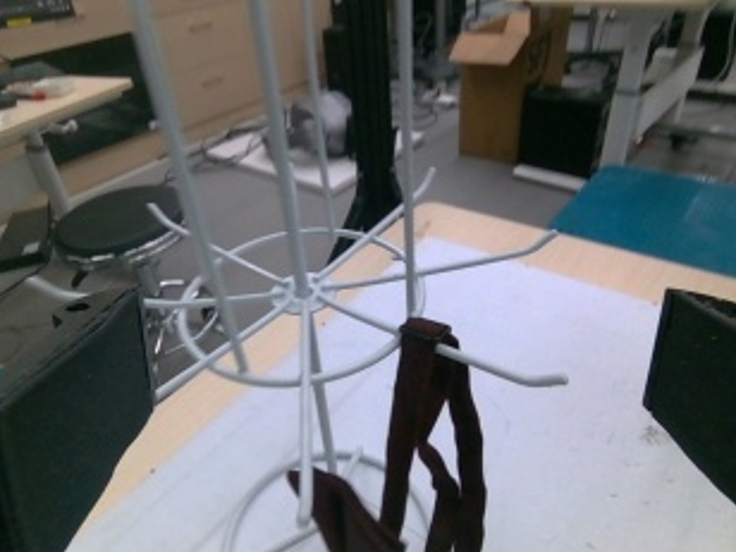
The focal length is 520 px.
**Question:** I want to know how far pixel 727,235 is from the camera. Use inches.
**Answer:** Around 54 in.

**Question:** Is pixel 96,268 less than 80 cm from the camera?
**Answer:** No

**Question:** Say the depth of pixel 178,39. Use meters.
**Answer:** About 2.53 m from the camera.

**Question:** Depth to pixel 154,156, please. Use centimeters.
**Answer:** It's 267 cm away.

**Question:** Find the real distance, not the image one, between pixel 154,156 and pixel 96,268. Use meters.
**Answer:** About 1.83 m.

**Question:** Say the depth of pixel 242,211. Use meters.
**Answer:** Looks like 2.14 m.

